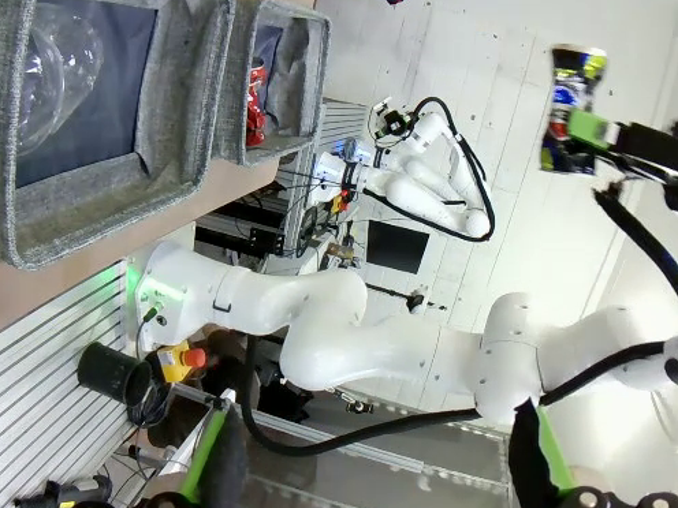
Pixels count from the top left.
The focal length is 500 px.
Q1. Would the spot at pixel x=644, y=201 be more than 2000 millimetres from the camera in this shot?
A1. Yep.

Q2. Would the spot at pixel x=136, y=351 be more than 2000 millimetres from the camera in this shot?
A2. Nope.

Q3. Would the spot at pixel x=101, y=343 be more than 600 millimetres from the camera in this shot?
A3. Yep.

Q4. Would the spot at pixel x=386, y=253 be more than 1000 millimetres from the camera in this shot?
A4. Yep.

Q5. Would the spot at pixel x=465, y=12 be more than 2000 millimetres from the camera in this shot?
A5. Yep.

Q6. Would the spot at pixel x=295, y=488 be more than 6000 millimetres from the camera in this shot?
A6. Nope.

